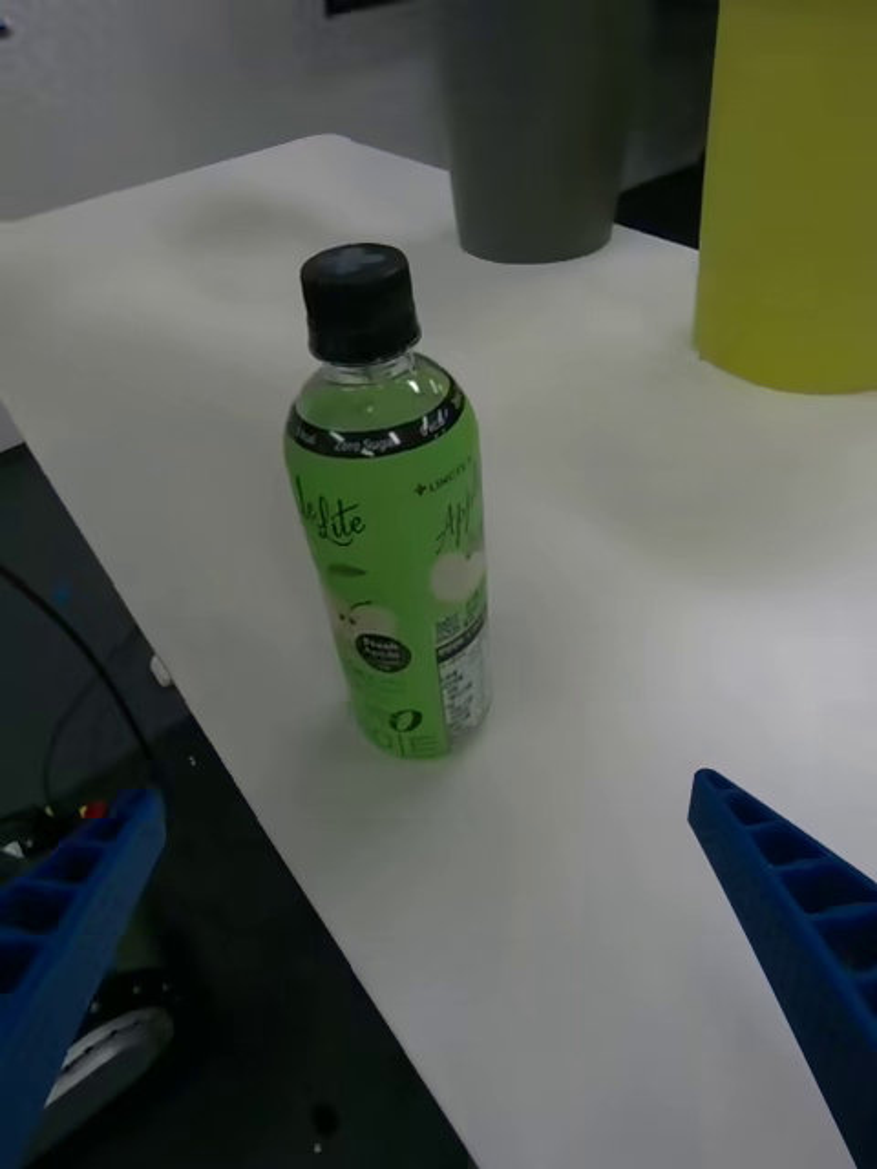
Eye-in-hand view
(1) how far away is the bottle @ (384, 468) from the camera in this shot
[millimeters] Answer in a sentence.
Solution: Relative to the camera, the bottle @ (384, 468) sits at a depth of 207 mm.
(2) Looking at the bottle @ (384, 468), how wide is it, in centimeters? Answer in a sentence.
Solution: A grasp on the bottle @ (384, 468) requires a jaw opening of about 5.9 cm.
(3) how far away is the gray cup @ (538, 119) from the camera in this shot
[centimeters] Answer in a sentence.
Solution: In camera coordinates, the gray cup @ (538, 119) has a depth of 59.0 cm.
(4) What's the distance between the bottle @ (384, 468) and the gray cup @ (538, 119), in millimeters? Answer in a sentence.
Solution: Between the bottle @ (384, 468) and the gray cup @ (538, 119), the distance is 534 mm.
